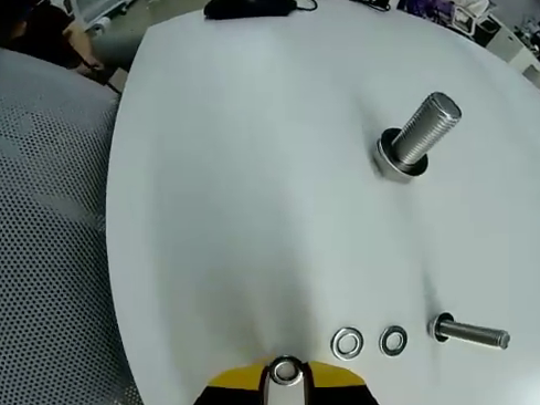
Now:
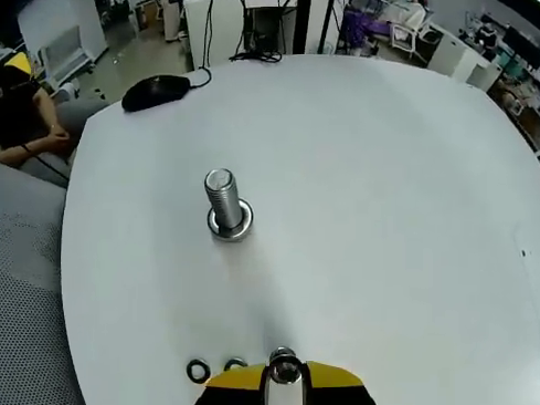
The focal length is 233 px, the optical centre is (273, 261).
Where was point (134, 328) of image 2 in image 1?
[261, 284]
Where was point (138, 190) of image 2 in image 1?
[255, 94]
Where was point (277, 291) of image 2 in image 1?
[445, 249]
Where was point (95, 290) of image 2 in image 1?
[183, 223]
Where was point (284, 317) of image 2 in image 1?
[449, 278]
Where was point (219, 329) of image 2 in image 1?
[390, 288]
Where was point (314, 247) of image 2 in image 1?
[468, 208]
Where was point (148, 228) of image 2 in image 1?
[282, 141]
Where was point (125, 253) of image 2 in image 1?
[243, 171]
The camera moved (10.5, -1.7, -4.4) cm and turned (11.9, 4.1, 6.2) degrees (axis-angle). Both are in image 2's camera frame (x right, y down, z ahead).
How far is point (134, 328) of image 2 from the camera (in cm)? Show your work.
Match in image 1: (261, 284)
Lens distortion: too large to triangulate
Depth ≈ 16.5 cm
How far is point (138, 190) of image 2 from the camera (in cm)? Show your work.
Match in image 1: (255, 94)
Lens distortion: too large to triangulate
Depth ≈ 20.5 cm
